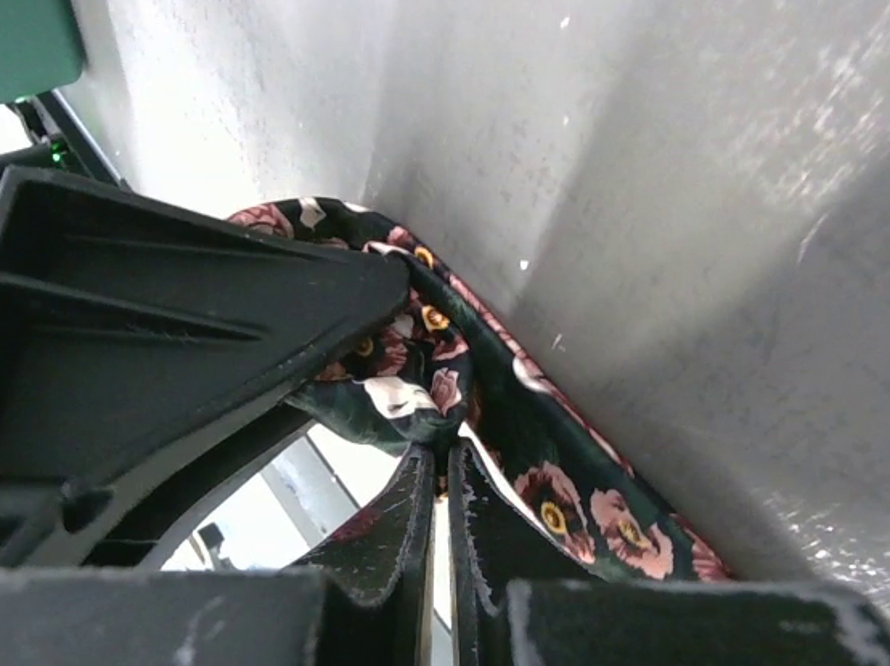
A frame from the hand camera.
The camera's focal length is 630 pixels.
remaining end effector advance to the floral fabric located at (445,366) ... 0.01m
